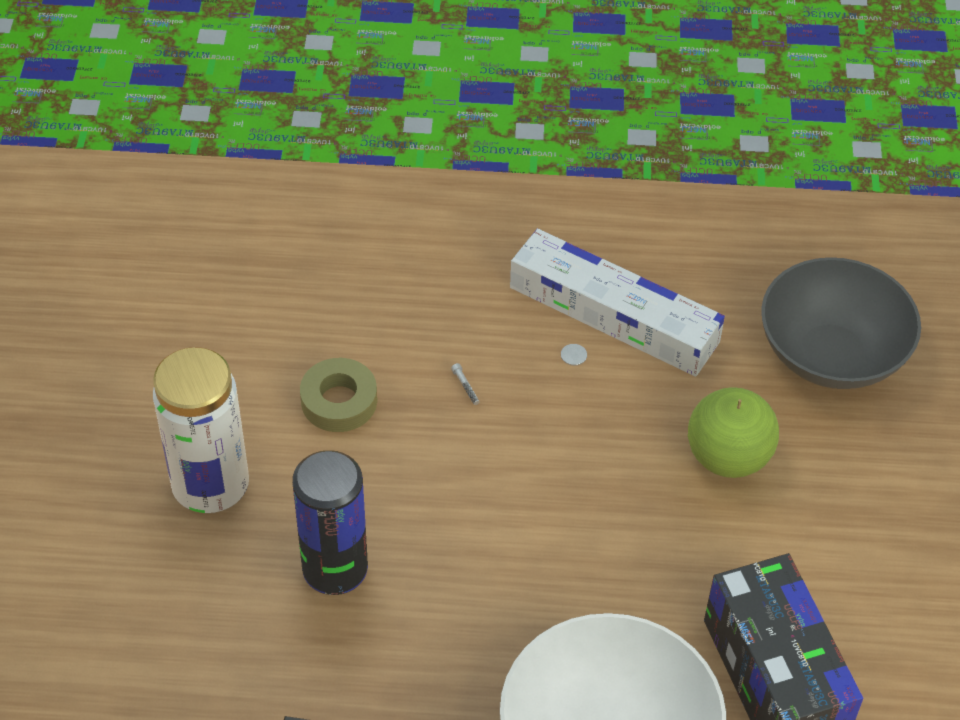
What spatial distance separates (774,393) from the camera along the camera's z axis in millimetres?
1649

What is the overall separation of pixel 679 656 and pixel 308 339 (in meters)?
0.452

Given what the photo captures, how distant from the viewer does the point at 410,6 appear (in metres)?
2.852

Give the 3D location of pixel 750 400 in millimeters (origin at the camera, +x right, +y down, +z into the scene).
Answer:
(222, 33, 1560)

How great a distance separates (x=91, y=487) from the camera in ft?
5.179

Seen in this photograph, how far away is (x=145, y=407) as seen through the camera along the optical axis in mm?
1630

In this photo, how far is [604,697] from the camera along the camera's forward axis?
57.58 inches

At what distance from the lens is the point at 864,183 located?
2644 mm

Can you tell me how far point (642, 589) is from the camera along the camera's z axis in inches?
60.10

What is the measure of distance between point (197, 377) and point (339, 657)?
24.6 cm

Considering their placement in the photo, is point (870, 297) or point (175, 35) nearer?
point (870, 297)

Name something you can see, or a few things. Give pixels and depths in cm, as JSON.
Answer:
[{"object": "jar", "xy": [201, 429], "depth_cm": 146.6}, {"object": "bowl", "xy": [840, 322], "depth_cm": 169.3}]

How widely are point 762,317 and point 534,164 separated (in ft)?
3.470

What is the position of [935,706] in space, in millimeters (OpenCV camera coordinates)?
(352, 268, 1467)

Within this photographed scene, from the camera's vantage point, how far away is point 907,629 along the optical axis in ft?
4.947

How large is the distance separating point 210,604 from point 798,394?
0.537m

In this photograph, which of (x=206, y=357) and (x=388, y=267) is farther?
(x=388, y=267)

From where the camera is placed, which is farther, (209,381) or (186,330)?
(186,330)
